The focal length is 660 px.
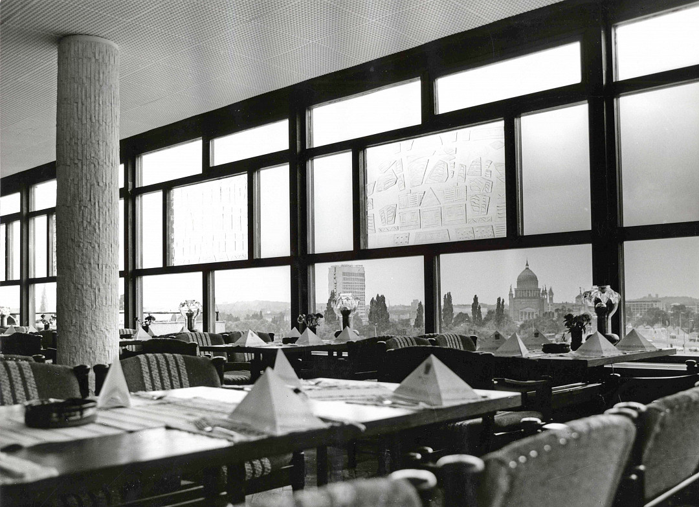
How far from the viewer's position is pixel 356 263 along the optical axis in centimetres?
689

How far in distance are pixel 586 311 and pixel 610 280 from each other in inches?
18.2

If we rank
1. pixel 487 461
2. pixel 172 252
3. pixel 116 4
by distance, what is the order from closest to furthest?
pixel 487 461, pixel 116 4, pixel 172 252

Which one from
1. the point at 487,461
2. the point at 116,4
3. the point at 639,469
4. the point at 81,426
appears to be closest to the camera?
the point at 487,461

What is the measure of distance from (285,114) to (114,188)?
9.21 feet

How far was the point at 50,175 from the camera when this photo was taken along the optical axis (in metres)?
11.3

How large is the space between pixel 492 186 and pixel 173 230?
16.0 ft

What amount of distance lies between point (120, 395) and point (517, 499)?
4.35 feet

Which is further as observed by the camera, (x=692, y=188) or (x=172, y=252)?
(x=172, y=252)

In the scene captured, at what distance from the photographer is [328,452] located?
4.47 metres

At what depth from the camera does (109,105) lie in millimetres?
5066

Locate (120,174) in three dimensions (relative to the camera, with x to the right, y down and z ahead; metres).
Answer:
(-3.43, -1.18, 9.83)

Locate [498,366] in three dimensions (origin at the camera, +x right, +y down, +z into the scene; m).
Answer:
(0.83, 0.63, 3.66)

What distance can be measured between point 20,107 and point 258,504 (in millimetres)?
7714

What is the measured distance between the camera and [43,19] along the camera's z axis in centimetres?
489

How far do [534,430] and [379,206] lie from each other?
533 cm

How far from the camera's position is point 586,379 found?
381cm

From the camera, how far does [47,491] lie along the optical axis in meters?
1.16

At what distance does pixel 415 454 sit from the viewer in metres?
1.12

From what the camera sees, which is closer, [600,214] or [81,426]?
[81,426]

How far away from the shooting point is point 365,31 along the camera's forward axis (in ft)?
17.7

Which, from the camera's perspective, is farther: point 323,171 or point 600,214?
point 323,171

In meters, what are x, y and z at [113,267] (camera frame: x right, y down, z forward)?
(-1.81, 0.10, 5.04)
